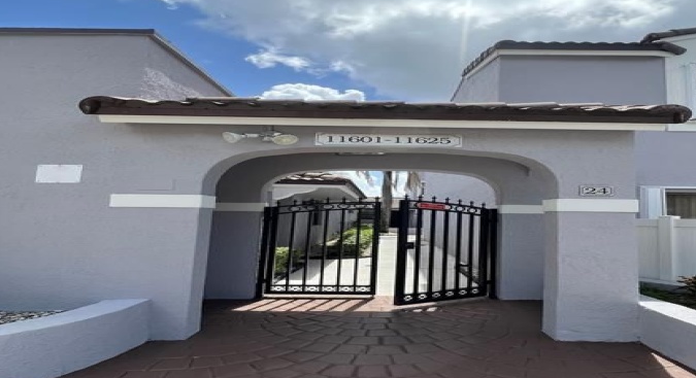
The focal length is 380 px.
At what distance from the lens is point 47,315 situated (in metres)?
5.10

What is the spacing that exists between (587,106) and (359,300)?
530 centimetres

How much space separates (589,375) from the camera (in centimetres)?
380

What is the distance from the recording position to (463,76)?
12.1 metres

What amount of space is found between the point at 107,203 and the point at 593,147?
6.71 metres

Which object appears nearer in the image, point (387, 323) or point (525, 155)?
point (525, 155)

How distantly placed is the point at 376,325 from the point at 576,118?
4.12 metres

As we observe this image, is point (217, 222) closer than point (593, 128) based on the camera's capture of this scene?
No

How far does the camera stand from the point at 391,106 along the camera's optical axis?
189 inches

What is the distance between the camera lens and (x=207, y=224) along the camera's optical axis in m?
5.68

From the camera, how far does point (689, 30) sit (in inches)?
336

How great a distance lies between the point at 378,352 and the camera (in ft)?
15.4

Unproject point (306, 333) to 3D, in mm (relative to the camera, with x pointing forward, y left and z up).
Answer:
(5534, 579, -2121)

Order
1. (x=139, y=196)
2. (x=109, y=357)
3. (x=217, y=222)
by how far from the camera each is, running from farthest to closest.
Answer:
(x=217, y=222), (x=139, y=196), (x=109, y=357)

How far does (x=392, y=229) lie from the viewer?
35380mm

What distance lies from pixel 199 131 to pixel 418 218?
16.5 feet

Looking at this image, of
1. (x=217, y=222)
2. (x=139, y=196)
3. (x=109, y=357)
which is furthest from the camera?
(x=217, y=222)

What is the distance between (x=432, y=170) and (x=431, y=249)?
1622 millimetres

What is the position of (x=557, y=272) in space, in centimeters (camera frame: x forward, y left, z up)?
(493, -289, -115)

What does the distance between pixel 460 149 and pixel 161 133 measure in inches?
163

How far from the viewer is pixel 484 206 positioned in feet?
26.2

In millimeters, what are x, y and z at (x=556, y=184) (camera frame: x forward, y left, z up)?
(5030, -2911, 54)

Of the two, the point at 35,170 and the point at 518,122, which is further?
the point at 35,170
